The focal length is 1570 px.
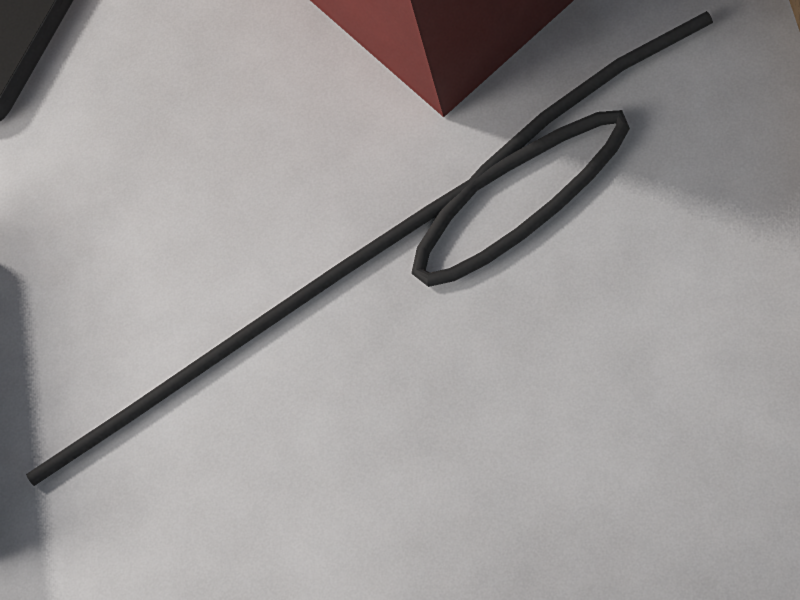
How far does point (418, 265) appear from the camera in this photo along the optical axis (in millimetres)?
484

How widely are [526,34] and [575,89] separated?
2.6 cm

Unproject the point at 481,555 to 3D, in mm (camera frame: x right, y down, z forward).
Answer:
(23, 73, 450)

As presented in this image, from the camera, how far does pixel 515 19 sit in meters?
0.496

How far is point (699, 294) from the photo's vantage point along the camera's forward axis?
0.470m

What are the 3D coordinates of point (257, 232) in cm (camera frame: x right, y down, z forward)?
(-4.6, -2.2, 50.3)

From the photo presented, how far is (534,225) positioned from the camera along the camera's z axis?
1.585ft

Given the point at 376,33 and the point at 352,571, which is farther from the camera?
the point at 376,33

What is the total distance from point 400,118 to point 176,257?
0.280ft

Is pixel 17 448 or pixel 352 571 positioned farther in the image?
pixel 17 448

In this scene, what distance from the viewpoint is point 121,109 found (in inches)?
20.84

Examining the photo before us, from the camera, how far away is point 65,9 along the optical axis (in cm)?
54.6

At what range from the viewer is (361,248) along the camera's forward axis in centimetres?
49.0

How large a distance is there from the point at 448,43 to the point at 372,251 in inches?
2.69

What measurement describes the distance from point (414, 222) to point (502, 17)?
0.070m

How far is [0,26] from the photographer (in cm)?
54.1

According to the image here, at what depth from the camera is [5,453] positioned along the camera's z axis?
48.7cm

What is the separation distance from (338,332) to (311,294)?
0.015 meters

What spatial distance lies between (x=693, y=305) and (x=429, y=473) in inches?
3.69

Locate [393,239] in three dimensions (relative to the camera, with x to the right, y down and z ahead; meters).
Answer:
(-0.002, -0.019, 0.489)
